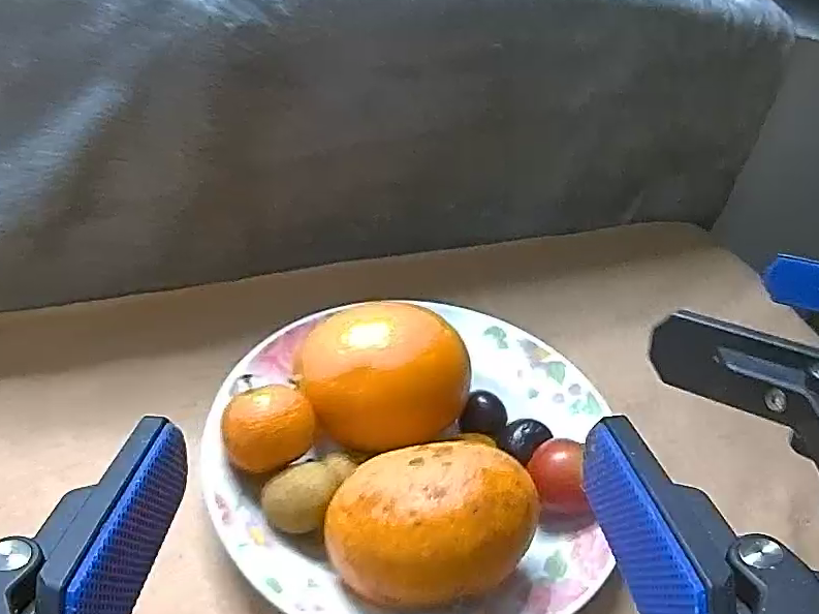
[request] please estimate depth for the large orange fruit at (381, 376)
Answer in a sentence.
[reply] Seen from the camera, the large orange fruit at (381, 376) lies at a depth of 24.4 centimeters.
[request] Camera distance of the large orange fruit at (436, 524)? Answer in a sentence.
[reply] The large orange fruit at (436, 524) lies at roughly 18.0 centimeters from the camera.
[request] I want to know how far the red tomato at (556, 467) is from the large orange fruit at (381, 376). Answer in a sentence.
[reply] The estimated distance from the large orange fruit at (381, 376) to the red tomato at (556, 467) is 7.9 centimeters.
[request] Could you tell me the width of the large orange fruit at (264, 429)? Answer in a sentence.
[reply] Measured across, the large orange fruit at (264, 429) comes to 3.5 centimeters.
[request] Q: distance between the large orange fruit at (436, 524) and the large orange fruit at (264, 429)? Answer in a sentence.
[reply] Measured in 3D, the distance from the large orange fruit at (436, 524) to the large orange fruit at (264, 429) is 7.7 centimeters.
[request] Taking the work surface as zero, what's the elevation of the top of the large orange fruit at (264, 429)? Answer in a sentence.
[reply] The top of the large orange fruit at (264, 429) is 5.0 centimeters above the work surface.
